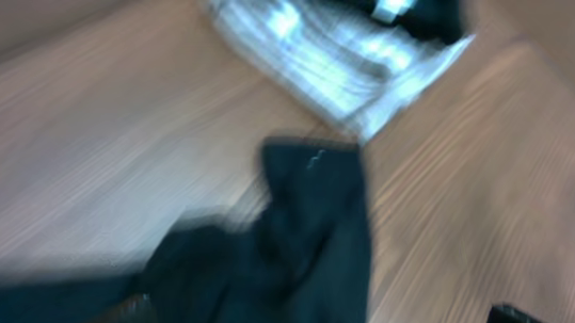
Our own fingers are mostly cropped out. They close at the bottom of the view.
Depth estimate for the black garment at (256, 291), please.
Estimated at 31.6 centimetres.
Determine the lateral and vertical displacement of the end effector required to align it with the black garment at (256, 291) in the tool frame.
Shift 6.0 centimetres left and 14.8 centimetres down.
